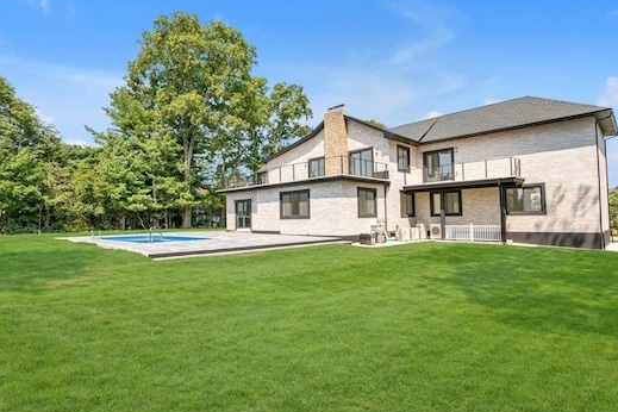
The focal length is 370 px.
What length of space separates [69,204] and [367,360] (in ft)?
91.5

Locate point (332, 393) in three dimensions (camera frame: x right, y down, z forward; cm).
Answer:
(20, 169, 333)

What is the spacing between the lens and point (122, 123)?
29215mm

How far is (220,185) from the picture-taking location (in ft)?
103

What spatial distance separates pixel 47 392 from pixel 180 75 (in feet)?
95.5

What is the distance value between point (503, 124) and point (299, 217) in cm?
1094

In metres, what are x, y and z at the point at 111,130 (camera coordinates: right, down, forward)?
(-16.84, -6.43, 30.13)

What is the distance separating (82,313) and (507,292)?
7.62m

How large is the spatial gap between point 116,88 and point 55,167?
9.46 metres

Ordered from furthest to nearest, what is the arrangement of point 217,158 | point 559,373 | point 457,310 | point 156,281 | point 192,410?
point 217,158, point 156,281, point 457,310, point 559,373, point 192,410

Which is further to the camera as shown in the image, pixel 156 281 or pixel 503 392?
pixel 156 281

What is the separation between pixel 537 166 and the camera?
1744cm

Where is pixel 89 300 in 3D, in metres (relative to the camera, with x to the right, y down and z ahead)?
(-3.79, 1.63, 6.09)

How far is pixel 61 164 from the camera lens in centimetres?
2725

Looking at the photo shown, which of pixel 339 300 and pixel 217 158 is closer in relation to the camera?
pixel 339 300

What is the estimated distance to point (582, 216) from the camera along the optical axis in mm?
16316

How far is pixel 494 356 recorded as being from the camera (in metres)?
4.29

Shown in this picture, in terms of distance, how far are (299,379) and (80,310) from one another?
401cm

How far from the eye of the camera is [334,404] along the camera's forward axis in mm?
3148

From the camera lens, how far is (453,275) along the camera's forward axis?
913 cm

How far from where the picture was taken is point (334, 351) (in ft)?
14.2

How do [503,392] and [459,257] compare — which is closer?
[503,392]

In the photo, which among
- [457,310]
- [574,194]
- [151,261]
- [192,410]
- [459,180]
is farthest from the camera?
[459,180]
